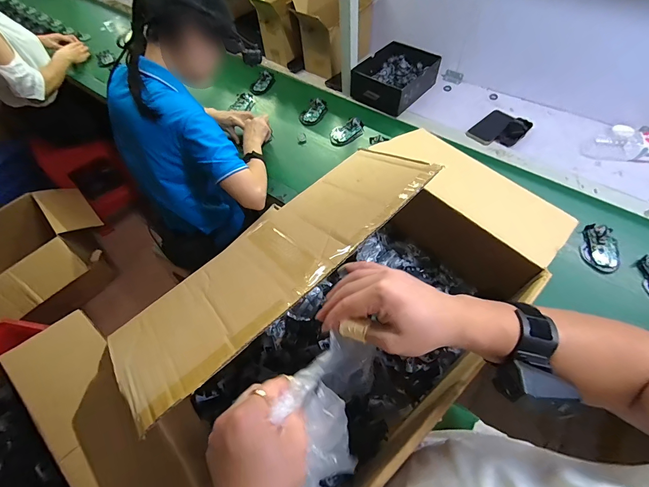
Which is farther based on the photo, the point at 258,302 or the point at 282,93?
the point at 282,93

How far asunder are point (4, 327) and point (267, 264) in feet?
4.279

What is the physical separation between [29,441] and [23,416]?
2.17 inches

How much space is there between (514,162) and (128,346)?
0.962 metres

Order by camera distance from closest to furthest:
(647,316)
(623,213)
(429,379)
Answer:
(429,379)
(647,316)
(623,213)

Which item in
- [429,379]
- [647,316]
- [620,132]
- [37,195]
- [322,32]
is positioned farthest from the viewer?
[37,195]

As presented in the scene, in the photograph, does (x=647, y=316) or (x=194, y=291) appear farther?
(x=647, y=316)

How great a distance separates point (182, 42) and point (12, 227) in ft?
4.546

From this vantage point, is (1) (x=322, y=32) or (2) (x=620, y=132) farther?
(1) (x=322, y=32)

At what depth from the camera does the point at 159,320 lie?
428mm

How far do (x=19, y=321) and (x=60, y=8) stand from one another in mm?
1543

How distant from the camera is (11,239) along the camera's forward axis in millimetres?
1466

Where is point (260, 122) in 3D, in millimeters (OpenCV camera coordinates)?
(-177, -333, 893)

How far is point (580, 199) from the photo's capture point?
2.552 feet

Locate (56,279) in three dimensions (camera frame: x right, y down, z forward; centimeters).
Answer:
(-104.8, 13.9, 126.5)

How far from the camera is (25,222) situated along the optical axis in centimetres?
150.1

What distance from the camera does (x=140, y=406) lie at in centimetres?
34.2

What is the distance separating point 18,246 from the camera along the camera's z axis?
1.486m

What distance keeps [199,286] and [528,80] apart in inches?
47.34

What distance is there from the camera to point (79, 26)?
1.523 meters

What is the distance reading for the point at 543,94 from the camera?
109.0 centimetres

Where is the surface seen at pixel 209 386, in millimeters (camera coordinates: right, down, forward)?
(-195, 242, 550)

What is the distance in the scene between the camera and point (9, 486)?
65.8 centimetres
